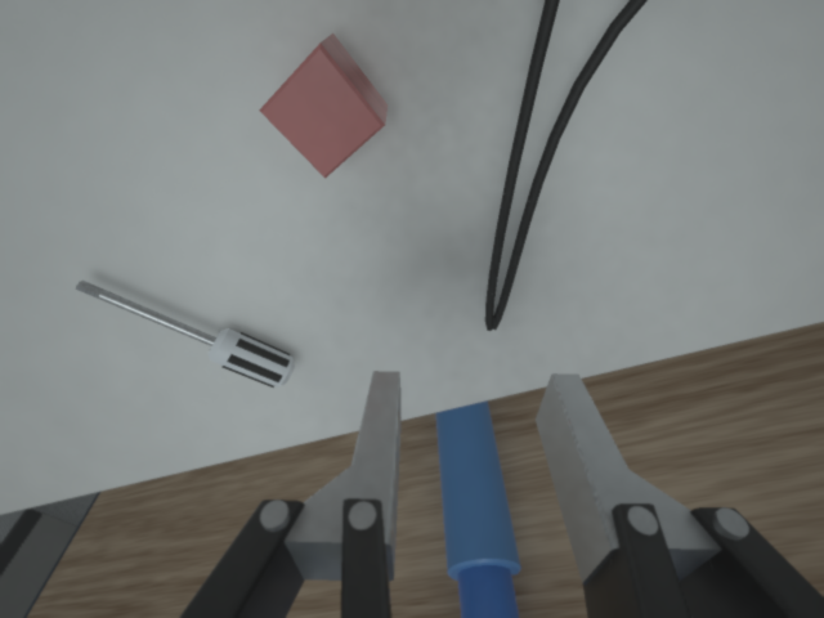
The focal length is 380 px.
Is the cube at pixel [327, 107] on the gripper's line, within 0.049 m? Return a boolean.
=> false
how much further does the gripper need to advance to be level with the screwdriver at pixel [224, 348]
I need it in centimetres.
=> 8.2 cm
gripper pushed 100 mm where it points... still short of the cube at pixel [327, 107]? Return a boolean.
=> false
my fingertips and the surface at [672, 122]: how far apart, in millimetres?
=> 141 mm
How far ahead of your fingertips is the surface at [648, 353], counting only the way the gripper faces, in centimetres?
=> 10.8 cm
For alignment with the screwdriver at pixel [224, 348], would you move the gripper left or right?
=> left
